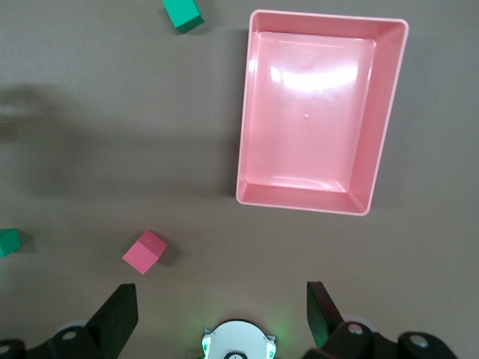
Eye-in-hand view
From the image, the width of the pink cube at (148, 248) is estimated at 3.2 inches.
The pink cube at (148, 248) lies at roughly 24.6 inches from the camera.
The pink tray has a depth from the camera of 21.6 inches.
